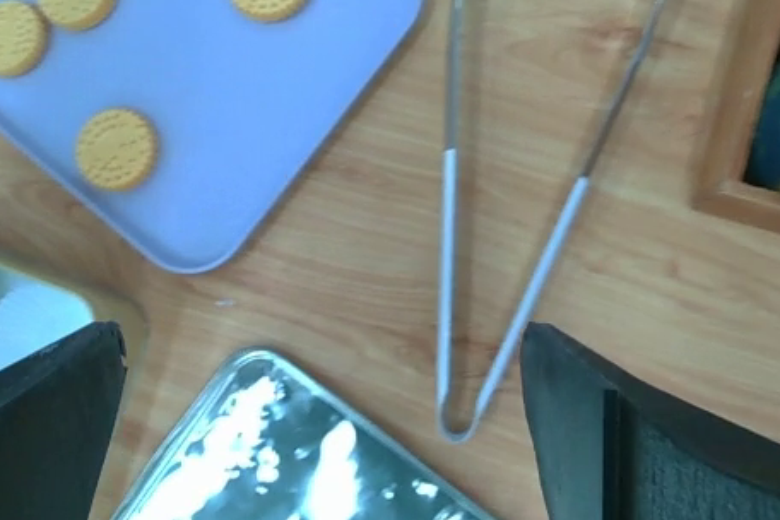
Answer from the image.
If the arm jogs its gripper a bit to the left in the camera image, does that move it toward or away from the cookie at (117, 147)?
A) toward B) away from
A)
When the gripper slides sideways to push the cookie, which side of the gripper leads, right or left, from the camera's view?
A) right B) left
B)
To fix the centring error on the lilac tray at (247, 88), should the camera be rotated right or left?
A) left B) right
A)
